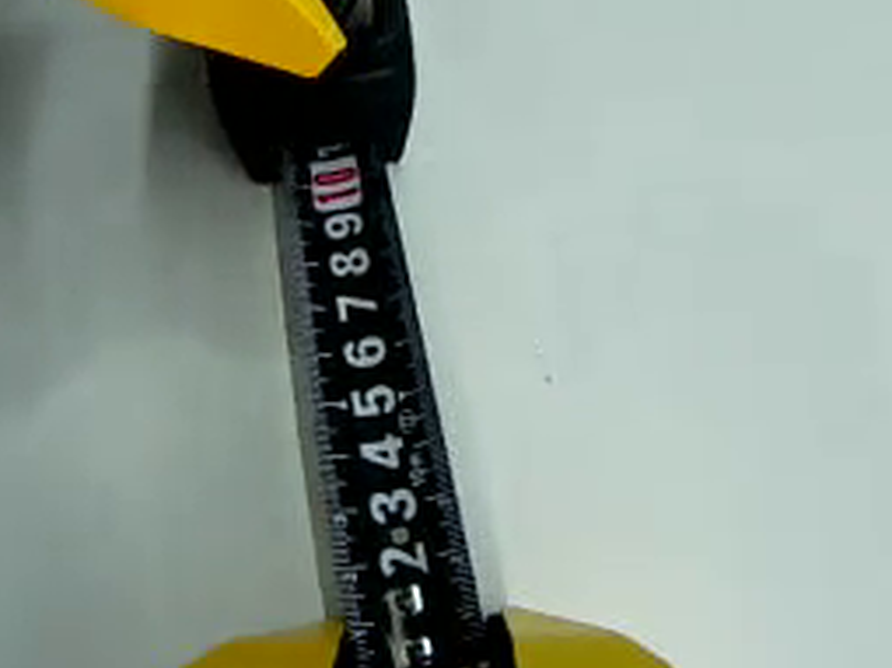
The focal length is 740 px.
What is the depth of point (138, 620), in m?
0.13
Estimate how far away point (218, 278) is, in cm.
16.3
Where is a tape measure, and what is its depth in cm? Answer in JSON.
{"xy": [400, 575], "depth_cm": 11.6}
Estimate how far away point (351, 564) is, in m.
0.12
